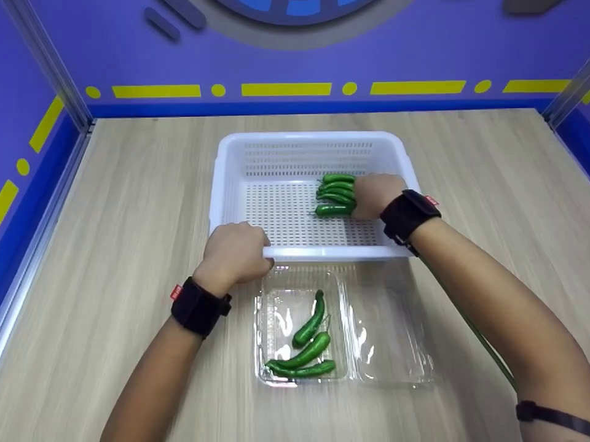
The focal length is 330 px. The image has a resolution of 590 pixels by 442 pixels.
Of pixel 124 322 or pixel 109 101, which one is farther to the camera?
pixel 109 101

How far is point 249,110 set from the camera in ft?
2.69

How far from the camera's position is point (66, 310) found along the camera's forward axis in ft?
1.69

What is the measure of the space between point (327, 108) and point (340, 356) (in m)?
0.59

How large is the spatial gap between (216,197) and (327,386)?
0.34m

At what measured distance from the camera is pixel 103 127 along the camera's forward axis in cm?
75.5

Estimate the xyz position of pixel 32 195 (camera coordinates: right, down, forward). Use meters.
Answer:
(-0.561, -0.054, 0.632)

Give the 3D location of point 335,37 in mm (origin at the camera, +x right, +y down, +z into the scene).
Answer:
(87, -400, 718)

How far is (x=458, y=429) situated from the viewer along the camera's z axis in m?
0.48

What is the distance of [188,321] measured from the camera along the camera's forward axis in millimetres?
397

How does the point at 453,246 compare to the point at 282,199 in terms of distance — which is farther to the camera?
the point at 282,199

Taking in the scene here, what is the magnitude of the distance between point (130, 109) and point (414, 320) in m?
0.80

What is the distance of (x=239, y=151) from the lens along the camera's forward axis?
62.4 centimetres

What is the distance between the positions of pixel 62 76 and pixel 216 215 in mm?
555

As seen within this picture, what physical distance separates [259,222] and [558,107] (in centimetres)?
81.5

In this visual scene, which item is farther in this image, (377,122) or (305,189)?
(377,122)

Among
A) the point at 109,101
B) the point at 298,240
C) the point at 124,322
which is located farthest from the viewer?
the point at 109,101

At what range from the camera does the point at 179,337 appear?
398 millimetres

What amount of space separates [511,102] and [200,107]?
0.77 meters

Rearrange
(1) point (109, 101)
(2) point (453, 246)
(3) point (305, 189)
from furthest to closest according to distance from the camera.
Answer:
(1) point (109, 101) → (3) point (305, 189) → (2) point (453, 246)

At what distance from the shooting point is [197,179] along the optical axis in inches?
27.20

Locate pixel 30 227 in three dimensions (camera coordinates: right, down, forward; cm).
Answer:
(-56.4, 1.5, 63.0)

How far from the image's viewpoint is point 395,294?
0.58 meters
